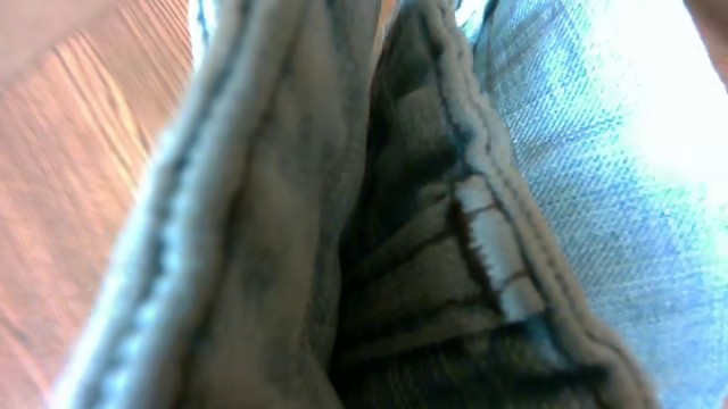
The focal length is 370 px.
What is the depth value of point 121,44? 30.4cm
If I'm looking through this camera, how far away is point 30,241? 29.0cm
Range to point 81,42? 30.8cm
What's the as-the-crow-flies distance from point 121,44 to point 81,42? 3.7cm
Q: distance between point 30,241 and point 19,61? 15.4cm
